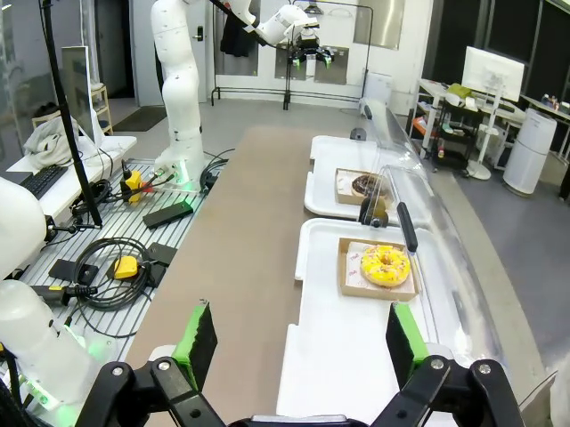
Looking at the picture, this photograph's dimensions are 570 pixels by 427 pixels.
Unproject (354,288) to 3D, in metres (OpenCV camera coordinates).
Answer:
(0.118, 0.116, 0.541)

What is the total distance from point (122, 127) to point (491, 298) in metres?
4.060

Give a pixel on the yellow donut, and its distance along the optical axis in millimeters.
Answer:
(385,263), 580 millimeters

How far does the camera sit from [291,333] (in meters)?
0.458

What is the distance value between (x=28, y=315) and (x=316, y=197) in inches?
25.96

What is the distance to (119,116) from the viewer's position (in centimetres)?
378.8

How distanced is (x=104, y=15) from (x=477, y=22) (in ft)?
16.682

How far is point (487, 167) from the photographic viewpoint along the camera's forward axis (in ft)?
10.301

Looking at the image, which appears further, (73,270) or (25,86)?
(25,86)

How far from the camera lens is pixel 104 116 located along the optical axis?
10.712ft

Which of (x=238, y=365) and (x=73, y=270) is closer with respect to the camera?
(x=238, y=365)

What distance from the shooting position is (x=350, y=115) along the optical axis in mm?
4017

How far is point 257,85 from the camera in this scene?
13.881ft

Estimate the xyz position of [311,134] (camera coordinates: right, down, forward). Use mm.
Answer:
(93, -314, 1143)

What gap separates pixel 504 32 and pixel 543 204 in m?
2.418

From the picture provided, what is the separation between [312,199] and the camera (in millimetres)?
751

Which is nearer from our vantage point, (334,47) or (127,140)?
(127,140)

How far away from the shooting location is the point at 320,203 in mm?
769
